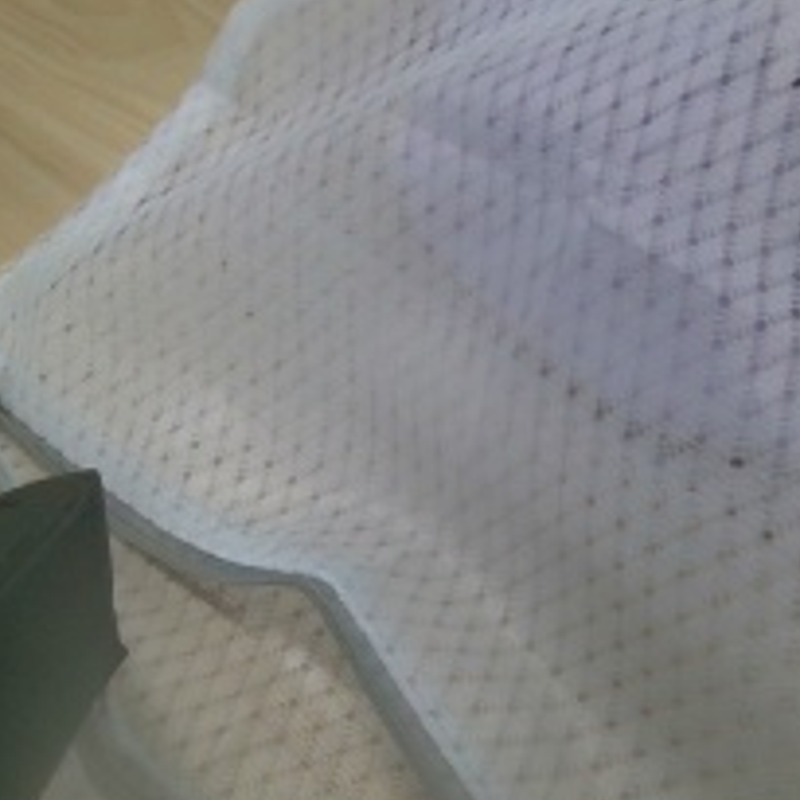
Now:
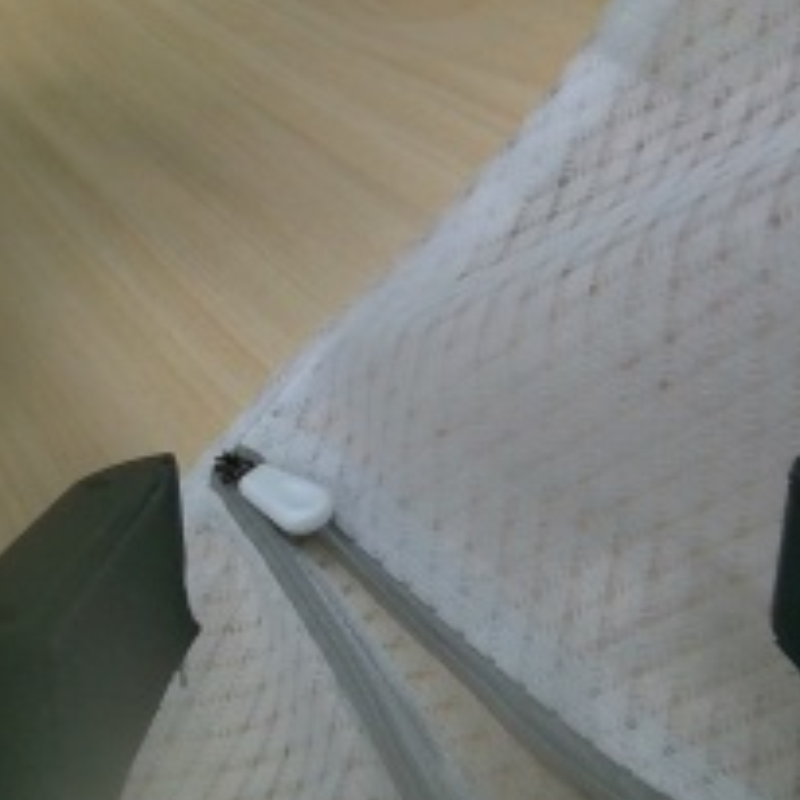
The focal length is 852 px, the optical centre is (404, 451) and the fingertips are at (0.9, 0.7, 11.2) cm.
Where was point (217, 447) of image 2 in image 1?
out of view
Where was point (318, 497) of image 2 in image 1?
out of view
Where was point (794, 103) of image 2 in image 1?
[314, 119]
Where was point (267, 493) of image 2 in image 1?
out of view
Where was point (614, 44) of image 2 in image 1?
[213, 79]
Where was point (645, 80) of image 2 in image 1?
[233, 103]
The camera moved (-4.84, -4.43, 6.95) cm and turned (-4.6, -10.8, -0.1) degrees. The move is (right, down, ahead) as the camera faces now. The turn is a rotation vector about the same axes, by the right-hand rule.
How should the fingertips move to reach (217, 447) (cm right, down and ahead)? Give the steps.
Same point in image 1: out of view, so can't triangulate
Estimated depth ~ 17.6 cm
Right of the camera = (x - centre x) * depth / focal length = (217 - 404) * 17.6 / 852 = -3.9 cm
Down from the camera = (y - centre y) * depth / focal length = (447 - 451) * 17.6 / 852 = -0.1 cm
From the fingertips = (right, down, depth) - fingertips = (-3.9, -0.1, 17.6) - (0.9, 0.7, 11.2) = (-4.8, -0.8, 6.4) cm
Would the fingertips close on that exact spot? no
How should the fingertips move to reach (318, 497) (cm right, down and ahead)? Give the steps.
Same point in image 1: out of view, so can't triangulate
Estimated depth ~ 15.3 cm
Right of the camera = (x - centre x) * depth / focal length = (318 - 404) * 15.3 / 852 = -1.5 cm
Down from the camera = (y - centre y) * depth / focal length = (497 - 451) * 15.3 / 852 = 0.8 cm
From the fingertips = (right, down, depth) - fingertips = (-1.5, 0.8, 15.3) - (0.9, 0.7, 11.2) = (-2.4, 0.1, 4.1) cm
Would the fingertips close on that exact spot? no
